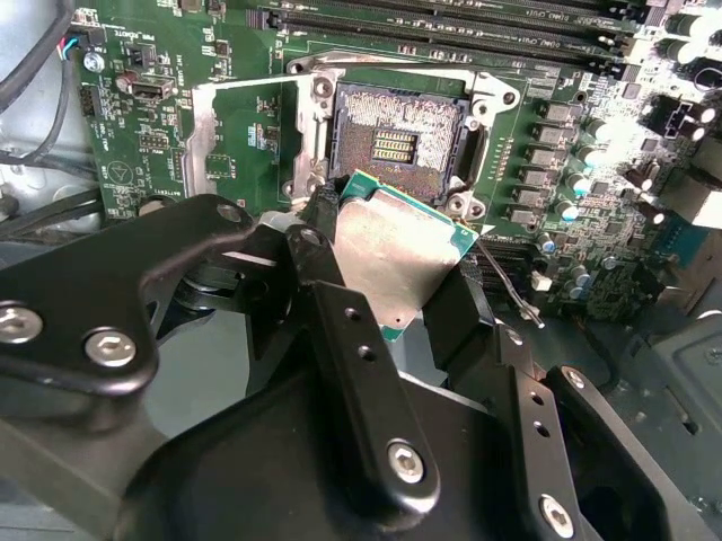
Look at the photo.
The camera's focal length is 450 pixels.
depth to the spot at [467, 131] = 20.5cm
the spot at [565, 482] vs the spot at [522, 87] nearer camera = the spot at [565, 482]
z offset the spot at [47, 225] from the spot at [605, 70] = 6.5cm
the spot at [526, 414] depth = 8.6cm
